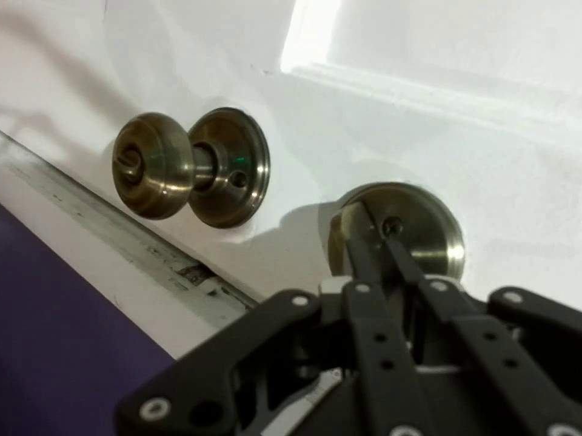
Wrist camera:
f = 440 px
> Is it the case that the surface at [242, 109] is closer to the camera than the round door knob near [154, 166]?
Nope.
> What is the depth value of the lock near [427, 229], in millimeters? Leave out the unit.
179
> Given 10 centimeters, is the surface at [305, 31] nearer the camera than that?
Nope.
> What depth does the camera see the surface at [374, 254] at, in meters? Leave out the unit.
0.173
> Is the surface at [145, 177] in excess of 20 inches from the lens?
Nope.
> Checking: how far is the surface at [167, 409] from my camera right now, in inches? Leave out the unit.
3.3
